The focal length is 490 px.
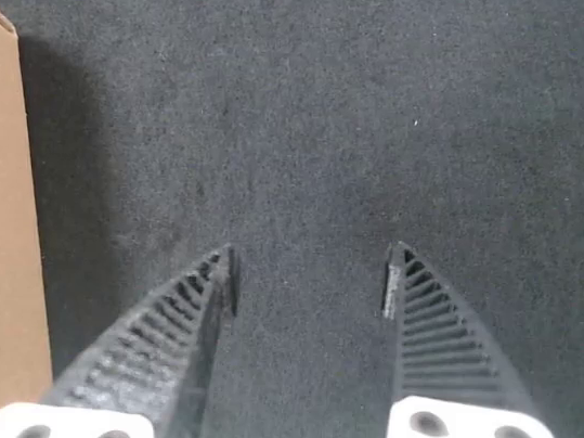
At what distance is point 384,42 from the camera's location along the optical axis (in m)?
0.194

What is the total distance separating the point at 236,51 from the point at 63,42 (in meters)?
0.073

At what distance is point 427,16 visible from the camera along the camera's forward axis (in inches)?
7.64

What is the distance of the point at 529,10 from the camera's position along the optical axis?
19.3cm

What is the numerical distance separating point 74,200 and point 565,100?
0.193 m

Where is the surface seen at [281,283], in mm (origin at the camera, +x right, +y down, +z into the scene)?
(-4, 24, 186)

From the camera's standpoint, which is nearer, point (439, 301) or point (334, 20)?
point (439, 301)

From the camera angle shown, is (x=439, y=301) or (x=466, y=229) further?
(x=466, y=229)

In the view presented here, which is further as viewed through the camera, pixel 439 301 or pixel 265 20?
pixel 265 20

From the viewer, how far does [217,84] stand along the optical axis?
195mm

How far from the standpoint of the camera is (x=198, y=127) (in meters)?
0.194

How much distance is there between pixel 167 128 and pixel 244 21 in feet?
0.177

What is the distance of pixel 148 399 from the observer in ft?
0.279

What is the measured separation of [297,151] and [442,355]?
0.113 m

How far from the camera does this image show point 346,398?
18.1 cm

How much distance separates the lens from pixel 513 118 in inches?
7.42

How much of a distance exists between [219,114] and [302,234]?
5.8 cm

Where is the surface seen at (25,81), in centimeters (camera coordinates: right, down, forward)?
(-11.0, -5.7, 19.9)

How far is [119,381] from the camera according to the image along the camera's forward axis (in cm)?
8.8

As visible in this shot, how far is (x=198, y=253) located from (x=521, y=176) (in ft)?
0.409

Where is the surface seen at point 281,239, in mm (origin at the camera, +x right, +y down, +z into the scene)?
(-4, 8, 188)
